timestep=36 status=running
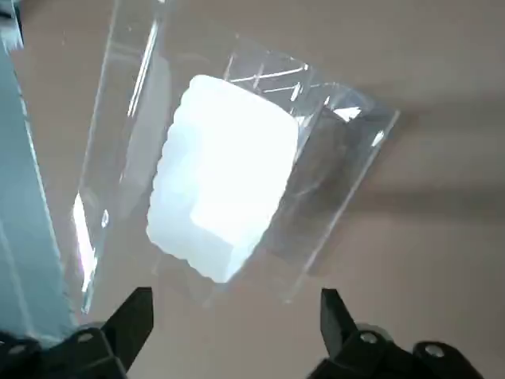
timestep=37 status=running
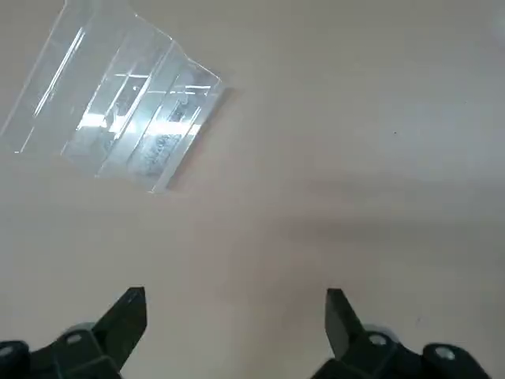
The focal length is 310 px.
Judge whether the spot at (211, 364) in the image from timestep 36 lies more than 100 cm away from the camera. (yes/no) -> no
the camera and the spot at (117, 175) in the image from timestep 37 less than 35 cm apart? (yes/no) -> no
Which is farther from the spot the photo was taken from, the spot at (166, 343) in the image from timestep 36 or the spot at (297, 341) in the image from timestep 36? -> the spot at (166, 343) in the image from timestep 36
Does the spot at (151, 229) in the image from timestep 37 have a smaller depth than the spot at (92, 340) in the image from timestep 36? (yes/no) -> no
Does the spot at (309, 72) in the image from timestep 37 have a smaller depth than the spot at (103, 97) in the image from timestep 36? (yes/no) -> no
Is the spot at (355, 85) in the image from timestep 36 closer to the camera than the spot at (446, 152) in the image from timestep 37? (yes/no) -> yes
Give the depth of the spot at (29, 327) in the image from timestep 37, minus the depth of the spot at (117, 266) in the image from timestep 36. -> 9.0 cm
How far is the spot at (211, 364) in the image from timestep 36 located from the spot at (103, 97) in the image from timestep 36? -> around 48.5 cm
